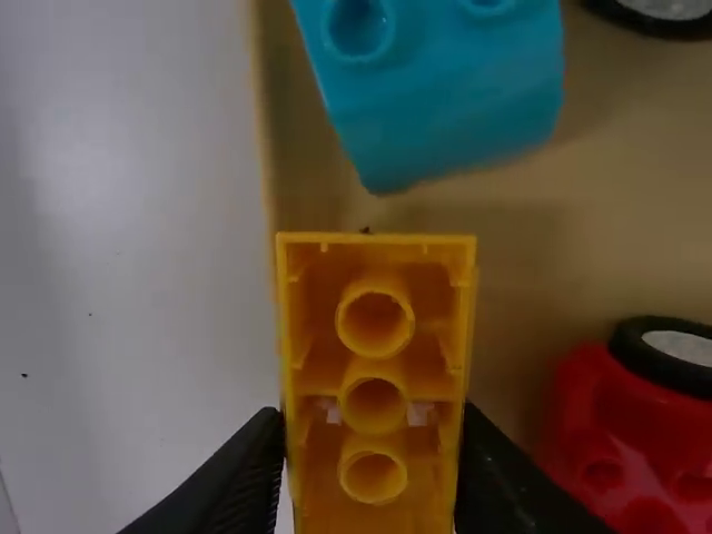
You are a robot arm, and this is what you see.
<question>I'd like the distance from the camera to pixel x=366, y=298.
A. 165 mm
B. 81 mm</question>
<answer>B</answer>
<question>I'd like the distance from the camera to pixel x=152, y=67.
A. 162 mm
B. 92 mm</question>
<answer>B</answer>
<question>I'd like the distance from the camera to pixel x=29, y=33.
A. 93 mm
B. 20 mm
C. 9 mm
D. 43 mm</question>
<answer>A</answer>
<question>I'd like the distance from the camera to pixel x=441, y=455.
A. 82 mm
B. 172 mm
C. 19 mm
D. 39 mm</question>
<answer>A</answer>
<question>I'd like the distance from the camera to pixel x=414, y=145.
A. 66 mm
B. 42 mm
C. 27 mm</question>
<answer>A</answer>
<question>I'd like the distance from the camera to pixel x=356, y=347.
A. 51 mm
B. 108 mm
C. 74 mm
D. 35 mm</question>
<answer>C</answer>
